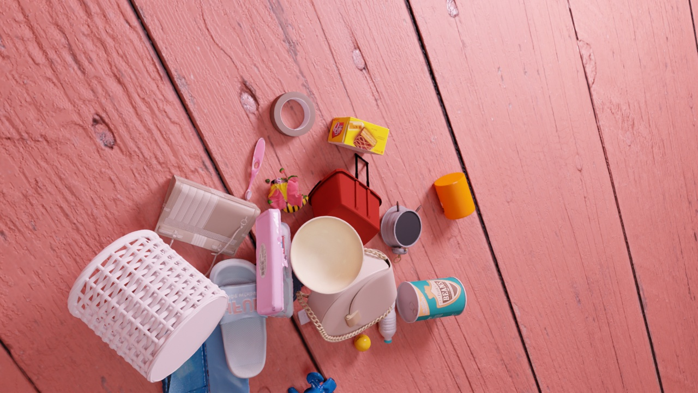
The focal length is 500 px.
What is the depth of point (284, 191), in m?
1.048
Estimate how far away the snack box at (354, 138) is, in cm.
111.2
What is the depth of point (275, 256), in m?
0.939
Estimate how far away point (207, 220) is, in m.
0.971
